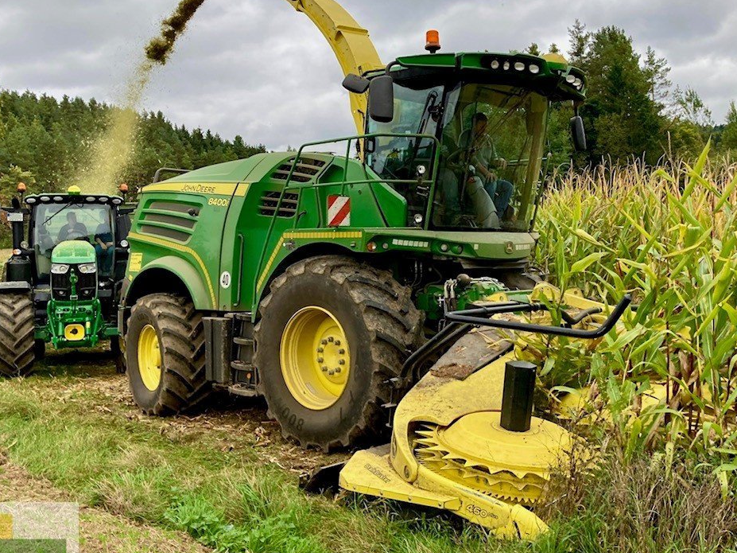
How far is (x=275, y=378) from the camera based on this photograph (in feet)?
17.1

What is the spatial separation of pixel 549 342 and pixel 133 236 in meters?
4.87

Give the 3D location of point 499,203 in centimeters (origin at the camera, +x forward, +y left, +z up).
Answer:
(536, -88, 49)

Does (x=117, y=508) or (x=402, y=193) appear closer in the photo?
(x=117, y=508)

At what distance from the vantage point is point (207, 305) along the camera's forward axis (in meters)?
6.17

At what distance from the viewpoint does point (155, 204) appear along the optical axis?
728 cm

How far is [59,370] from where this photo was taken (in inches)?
338

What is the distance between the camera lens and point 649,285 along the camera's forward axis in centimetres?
318

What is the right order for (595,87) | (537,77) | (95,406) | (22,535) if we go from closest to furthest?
1. (22,535)
2. (537,77)
3. (95,406)
4. (595,87)

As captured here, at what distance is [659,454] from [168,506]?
2.22m

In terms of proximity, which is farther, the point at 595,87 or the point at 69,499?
the point at 595,87

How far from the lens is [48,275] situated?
9242 millimetres

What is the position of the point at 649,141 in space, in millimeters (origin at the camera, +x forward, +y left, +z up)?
(27275, -9621, 4635)

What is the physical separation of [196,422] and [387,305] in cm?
228

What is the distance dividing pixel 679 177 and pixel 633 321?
1.37 metres

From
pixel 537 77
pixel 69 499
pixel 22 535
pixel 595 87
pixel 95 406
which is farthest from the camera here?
pixel 595 87

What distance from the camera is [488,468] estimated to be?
3212 mm

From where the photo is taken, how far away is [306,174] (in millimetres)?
5888

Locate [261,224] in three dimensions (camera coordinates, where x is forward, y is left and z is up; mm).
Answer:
(6042, 791, 385)

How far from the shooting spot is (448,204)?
505cm

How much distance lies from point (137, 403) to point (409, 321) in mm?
3123

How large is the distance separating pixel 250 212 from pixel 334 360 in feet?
5.14

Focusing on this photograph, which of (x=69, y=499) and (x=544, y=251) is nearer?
(x=69, y=499)
